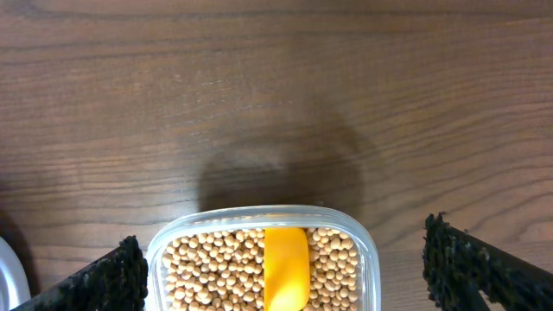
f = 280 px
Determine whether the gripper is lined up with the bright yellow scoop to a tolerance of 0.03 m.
No.
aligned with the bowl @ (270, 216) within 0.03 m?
No.
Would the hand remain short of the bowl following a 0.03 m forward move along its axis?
Yes.
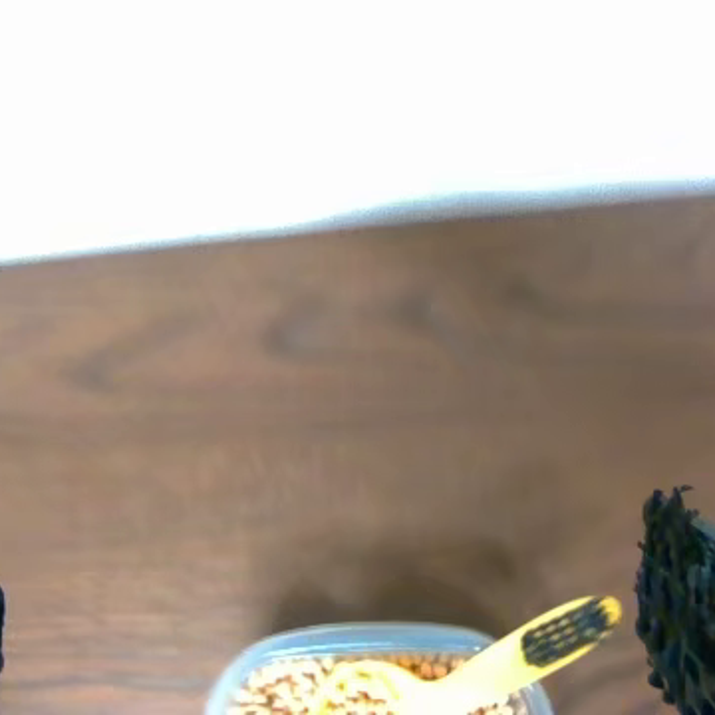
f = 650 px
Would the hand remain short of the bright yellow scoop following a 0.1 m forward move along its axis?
Yes.
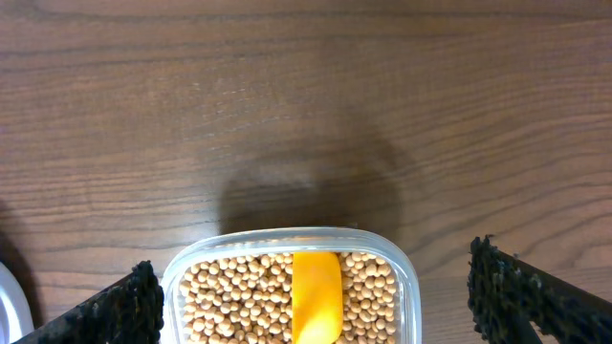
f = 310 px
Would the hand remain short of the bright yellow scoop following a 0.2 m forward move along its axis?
No.
